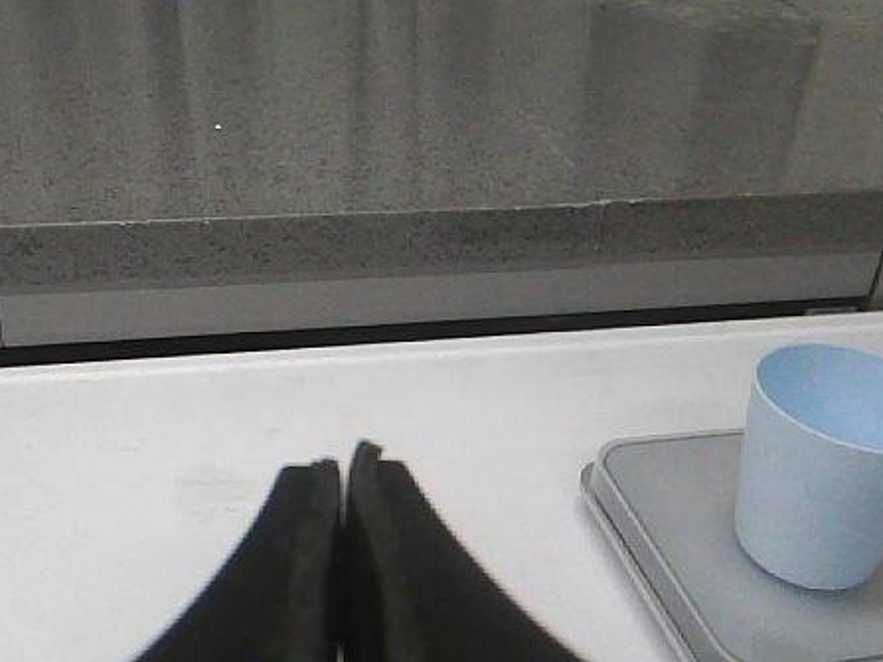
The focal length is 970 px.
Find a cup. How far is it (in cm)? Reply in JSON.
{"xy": [864, 413], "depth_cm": 41.0}
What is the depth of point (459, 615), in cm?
8.2
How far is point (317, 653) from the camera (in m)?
0.083
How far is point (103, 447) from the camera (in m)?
0.532
